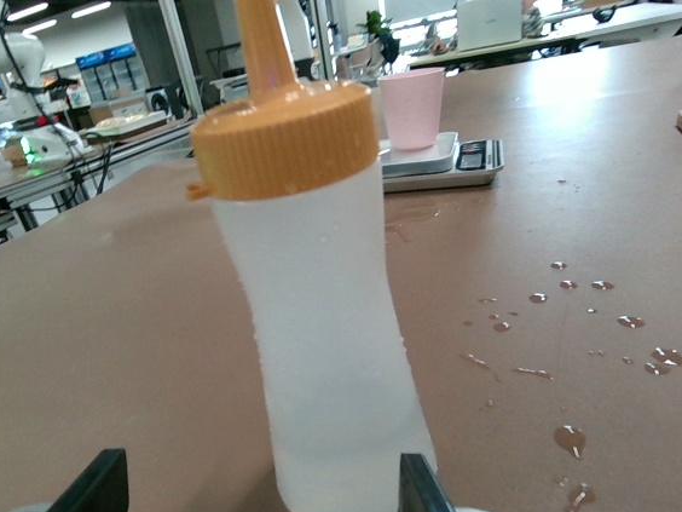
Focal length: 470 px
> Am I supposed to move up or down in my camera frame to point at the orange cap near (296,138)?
up
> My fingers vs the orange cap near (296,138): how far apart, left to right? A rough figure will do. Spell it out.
right one centimetre
